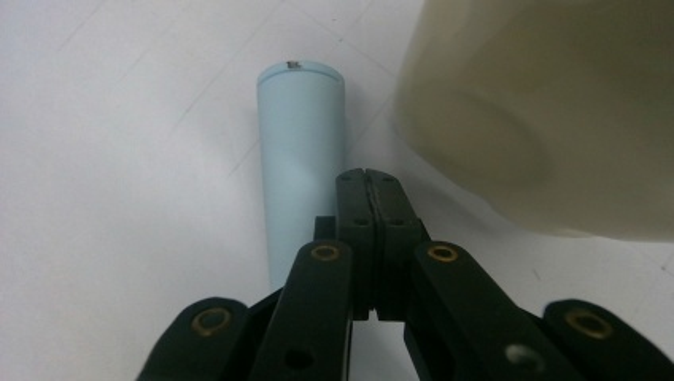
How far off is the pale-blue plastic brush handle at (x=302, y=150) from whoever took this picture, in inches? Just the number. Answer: 3.6
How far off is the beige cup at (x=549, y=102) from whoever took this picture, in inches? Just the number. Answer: 2.2
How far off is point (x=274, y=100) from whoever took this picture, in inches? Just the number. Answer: 3.6
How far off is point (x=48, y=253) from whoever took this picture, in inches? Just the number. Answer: 5.1
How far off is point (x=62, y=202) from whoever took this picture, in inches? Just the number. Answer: 5.2
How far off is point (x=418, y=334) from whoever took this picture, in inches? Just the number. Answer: 2.8
